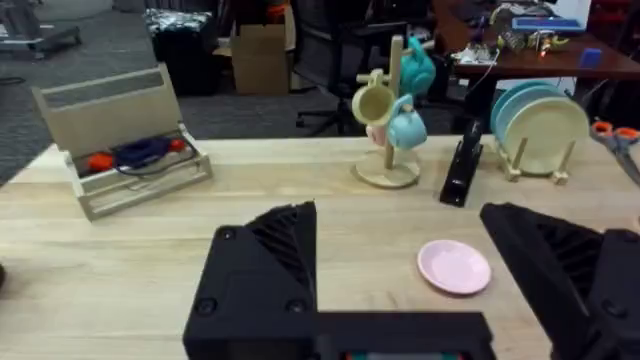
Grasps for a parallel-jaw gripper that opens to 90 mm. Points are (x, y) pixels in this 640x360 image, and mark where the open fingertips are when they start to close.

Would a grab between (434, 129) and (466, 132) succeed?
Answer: No

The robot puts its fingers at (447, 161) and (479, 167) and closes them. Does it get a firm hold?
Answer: Yes

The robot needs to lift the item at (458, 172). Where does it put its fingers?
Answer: [[446, 157], [482, 166]]

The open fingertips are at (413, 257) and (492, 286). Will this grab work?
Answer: Yes

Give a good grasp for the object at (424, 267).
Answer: [[413, 258], [493, 286]]

